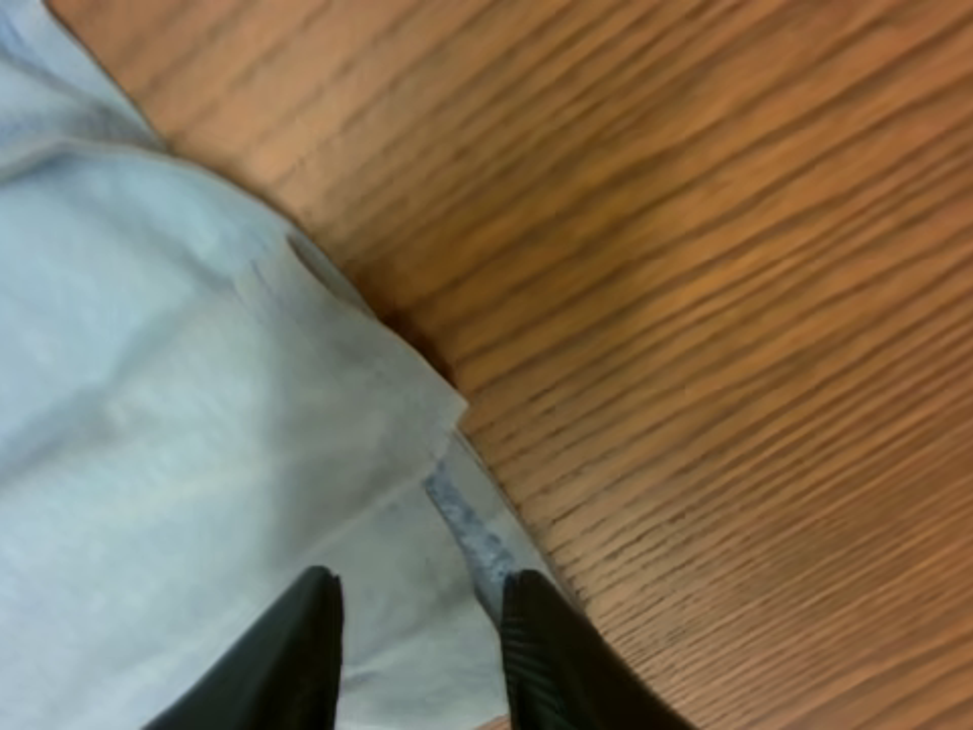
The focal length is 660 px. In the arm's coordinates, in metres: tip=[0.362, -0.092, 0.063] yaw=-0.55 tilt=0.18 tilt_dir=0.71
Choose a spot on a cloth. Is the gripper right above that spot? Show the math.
Cloth: at (112, 422)
Where the gripper would land: (404, 431)
Offset right in the picture ≈ -0.072 m
Offset up in the picture ≈ 0.001 m
Picture right, in the arm's axes = (cos(yaw), sin(yaw)) = (cos(-0.55), sin(-0.55)) = (0.853, -0.523)
Picture up, in the arm's axes = (-sin(yaw), cos(yaw)) = (0.523, 0.853)
Move = offset right × picture right + offset up × picture up = -0.072 × (0.853, -0.523) + 0.001 × (0.523, 0.853) = (-0.061, 0.039) m
New position = tip + move = (0.362, -0.092) + (-0.061, 0.039) = (0.301, -0.053) m
Distance to move = √((-0.061)² + 0.039²) = 0.072 m
Lined up (within 0.02 m)? 0.072 ≥ 0.02, so no
